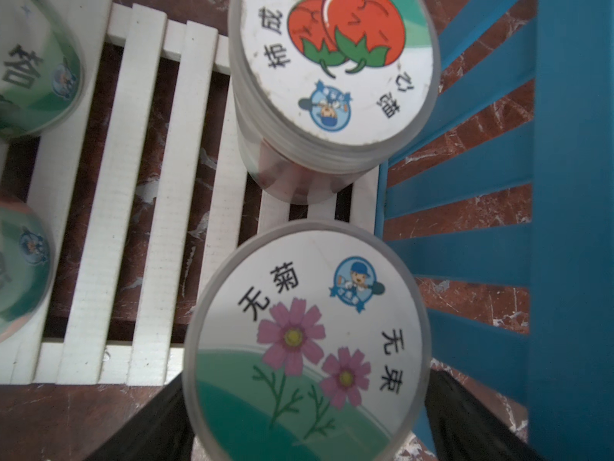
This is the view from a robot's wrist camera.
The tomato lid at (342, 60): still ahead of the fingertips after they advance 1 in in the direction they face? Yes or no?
Yes
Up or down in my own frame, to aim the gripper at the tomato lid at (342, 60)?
It's up.
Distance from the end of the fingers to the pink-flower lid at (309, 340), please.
The pink-flower lid at (309, 340) is 22 mm away.
